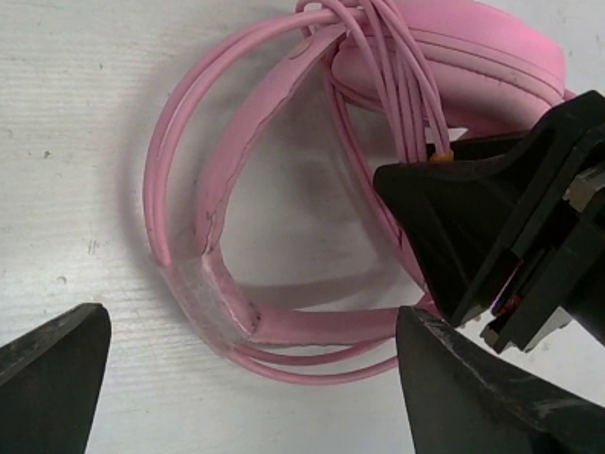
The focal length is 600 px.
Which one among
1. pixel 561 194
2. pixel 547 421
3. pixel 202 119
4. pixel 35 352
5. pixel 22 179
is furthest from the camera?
pixel 202 119

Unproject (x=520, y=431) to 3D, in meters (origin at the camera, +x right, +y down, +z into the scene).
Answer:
(0.028, 0.026, 0.077)

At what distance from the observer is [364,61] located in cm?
26.3

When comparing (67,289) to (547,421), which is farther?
(67,289)

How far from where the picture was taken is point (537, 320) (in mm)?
201

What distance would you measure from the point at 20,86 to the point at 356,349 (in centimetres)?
20.7

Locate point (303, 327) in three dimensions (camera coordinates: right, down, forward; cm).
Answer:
(0.0, 4.7, 28.1)

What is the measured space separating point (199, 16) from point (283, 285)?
0.464ft

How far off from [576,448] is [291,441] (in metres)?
0.288

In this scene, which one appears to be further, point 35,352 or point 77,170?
point 77,170

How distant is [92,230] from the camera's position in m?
0.268

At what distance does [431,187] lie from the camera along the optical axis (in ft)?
0.773

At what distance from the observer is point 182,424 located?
299 mm

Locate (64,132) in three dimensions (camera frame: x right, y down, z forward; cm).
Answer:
(-10.4, -4.1, 25.9)

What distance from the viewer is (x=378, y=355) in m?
0.354

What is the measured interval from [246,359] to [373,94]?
0.139 metres

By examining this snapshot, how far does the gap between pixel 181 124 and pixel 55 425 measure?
16.1 centimetres

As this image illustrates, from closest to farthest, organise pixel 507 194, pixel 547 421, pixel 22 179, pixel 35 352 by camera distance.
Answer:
pixel 547 421 < pixel 35 352 < pixel 507 194 < pixel 22 179

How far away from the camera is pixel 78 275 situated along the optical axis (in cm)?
26.7

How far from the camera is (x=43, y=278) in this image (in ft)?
0.849

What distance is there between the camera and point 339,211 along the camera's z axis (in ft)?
1.104

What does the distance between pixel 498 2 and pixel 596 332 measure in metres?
0.258

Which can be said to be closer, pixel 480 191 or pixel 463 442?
pixel 463 442
